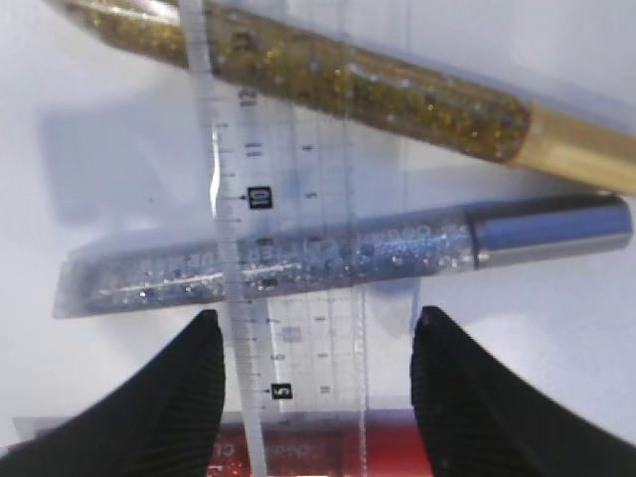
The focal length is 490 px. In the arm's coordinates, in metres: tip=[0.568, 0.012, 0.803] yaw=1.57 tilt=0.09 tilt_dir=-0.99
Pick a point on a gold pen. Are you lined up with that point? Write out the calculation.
Gold pen: pixel (290, 64)
Where the gripper would land: (315, 315)
Error right in the image ≈ -0.005 m
Error up in the image ≈ 0.062 m
Image right, in the arm's axes = (cos(yaw), sin(yaw)) = (cos(1.57), sin(1.57)) = (0.001, 1.000)
Image up, in the arm's axes = (-sin(yaw), cos(yaw)) = (-1.000, 0.001)
Move = error right * image right + error up * image up = -0.005 * (0.001, 1.000) + 0.062 * (-1.000, 0.001) = (-0.062, -0.005) m
New position = tip + move = (0.568, 0.012) + (-0.062, -0.005) = (0.506, 0.007) m
Length of the move = sqrt((-0.062)^2 + (-0.005)^2) = 0.062 m
Lined up (within 0.02 m)? 0.062 >= 0.02, so no
